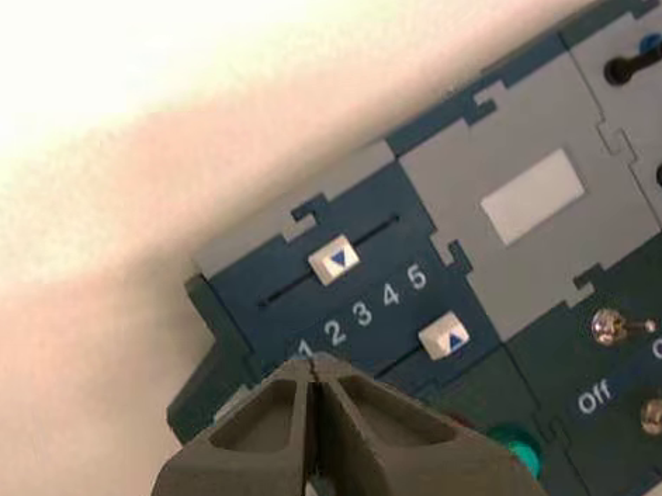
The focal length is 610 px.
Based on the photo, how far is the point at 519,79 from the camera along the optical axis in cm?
29.1

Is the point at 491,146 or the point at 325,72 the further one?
the point at 325,72

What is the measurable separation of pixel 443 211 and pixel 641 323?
105mm

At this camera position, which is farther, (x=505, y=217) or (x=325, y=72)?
(x=325, y=72)

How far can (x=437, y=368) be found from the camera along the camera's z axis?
28.1 centimetres

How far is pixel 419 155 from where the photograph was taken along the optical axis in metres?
0.28

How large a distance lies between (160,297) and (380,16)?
0.20 metres

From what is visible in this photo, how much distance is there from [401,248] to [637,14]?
16.1cm

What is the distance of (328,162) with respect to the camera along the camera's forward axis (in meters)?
0.35

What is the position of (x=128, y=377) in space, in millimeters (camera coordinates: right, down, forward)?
(-113, 72, 328)

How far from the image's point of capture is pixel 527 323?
0.29 meters

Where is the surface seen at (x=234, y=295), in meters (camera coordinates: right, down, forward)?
(-0.042, 0.020, 0.256)

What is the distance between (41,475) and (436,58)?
0.33 m

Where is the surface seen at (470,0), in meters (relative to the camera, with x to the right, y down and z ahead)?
(0.081, -0.146, 0.374)

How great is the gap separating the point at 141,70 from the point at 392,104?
144 millimetres

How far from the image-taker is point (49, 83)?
1.030 ft

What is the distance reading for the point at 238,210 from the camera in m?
0.34

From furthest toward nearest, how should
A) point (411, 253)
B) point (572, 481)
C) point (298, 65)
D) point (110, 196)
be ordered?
point (298, 65) > point (110, 196) > point (572, 481) > point (411, 253)

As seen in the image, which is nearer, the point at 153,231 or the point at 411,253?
the point at 411,253

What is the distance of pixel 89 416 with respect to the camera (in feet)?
1.06

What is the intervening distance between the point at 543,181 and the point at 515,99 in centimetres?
4.0

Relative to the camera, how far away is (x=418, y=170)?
278 millimetres

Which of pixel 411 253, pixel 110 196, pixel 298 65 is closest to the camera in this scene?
pixel 411 253
